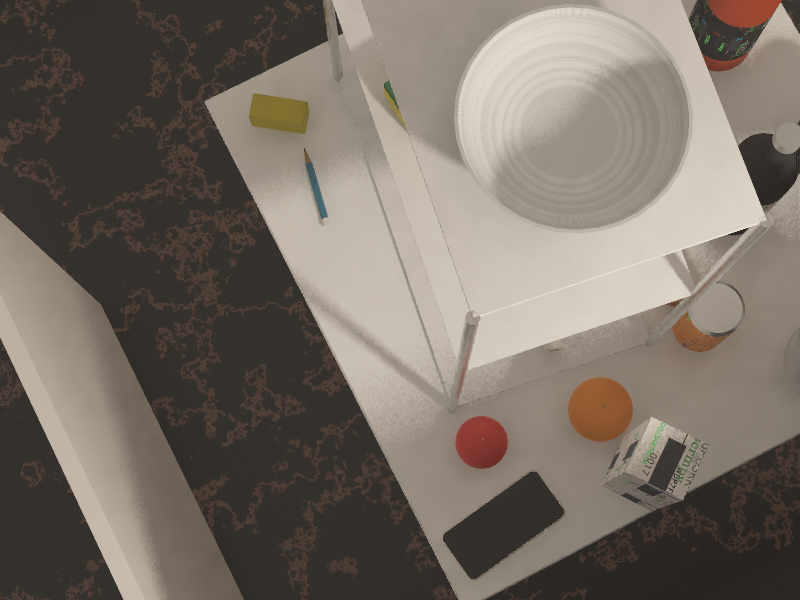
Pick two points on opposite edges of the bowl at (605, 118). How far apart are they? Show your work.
Actual size ≈ 19.2 cm
Edges: (454, 118), (692, 118)
Size in pixels = 692 - 454 = 238 px
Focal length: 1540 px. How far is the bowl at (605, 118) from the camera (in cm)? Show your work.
Depth = focal length * actual size / size in pixels = 1540 * 19.2 / 238 = 124.2 cm
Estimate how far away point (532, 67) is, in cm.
129.0
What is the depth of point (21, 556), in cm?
257.7
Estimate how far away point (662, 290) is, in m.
1.584
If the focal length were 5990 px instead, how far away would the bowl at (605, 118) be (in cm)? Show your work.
Depth = focal length * actual size / size in pixels = 5990 * 19.2 / 238 = 483.2 cm
